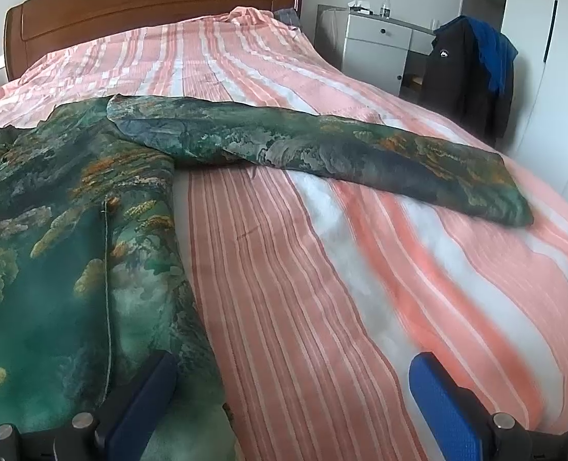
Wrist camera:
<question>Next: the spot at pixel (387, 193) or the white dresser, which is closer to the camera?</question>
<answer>the spot at pixel (387, 193)</answer>
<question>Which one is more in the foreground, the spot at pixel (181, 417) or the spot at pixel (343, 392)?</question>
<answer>the spot at pixel (181, 417)</answer>
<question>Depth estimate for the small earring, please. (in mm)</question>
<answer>no small earring in view</answer>
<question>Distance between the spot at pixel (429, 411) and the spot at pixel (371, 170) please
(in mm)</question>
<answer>198mm</answer>
